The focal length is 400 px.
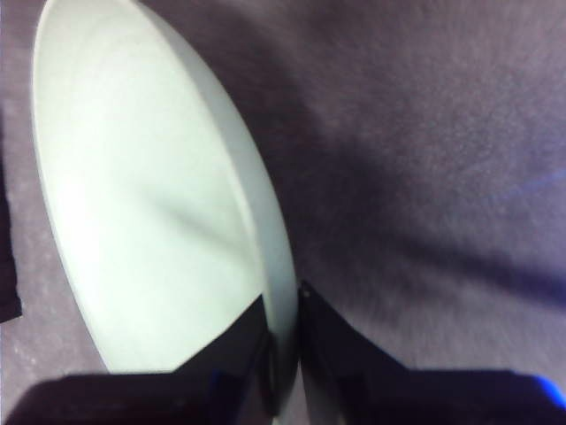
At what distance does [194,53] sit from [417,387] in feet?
0.297

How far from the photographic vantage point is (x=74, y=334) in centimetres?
31.9

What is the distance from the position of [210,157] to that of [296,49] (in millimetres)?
52

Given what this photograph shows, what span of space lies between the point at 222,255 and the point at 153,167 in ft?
0.165

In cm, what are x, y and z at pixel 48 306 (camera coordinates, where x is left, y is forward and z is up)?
(20.0, 33.5, -7.8)

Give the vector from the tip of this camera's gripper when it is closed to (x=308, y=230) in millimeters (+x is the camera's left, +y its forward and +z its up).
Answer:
(-8, 30, 20)

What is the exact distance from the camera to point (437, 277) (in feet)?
0.456

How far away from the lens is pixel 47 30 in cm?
17.1

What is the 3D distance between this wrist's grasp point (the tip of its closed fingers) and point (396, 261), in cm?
4.2

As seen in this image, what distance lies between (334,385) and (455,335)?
3.47 inches

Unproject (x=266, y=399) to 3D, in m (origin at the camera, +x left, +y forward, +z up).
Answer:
(0.005, 0.089, -0.041)

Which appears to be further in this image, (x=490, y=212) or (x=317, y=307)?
(x=490, y=212)

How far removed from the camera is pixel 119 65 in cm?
16.0

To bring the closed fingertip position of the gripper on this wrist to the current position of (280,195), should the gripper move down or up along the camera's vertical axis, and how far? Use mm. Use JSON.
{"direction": "up", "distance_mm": 34}

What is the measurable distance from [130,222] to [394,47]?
148 millimetres

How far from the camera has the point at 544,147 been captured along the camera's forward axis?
11.6cm

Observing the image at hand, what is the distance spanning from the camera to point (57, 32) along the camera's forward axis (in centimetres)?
16.9

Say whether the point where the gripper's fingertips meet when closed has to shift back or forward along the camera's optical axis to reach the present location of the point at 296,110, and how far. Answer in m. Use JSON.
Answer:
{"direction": "forward", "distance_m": 0.022}

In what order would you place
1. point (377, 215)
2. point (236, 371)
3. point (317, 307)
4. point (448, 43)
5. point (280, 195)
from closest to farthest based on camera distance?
point (236, 371), point (317, 307), point (448, 43), point (377, 215), point (280, 195)

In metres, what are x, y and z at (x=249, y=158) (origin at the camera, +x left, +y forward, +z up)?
(0.009, 0.092, 0.013)

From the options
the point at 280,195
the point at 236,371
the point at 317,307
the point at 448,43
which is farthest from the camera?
the point at 280,195

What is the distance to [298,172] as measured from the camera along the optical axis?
16.0 cm

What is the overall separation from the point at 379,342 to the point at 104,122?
0.159 metres

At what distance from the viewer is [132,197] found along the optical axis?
7.73 inches

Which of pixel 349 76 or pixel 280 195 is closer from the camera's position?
pixel 349 76

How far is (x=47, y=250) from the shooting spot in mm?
310

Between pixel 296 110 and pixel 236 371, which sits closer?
pixel 236 371
